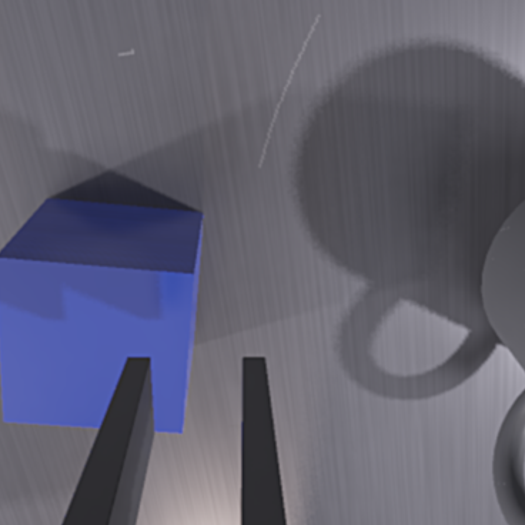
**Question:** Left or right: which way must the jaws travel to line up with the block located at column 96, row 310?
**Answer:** left

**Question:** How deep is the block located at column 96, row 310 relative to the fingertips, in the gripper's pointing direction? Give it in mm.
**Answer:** approximately 31 millimeters

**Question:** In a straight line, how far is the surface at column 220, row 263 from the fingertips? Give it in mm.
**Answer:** approximately 81 millimeters

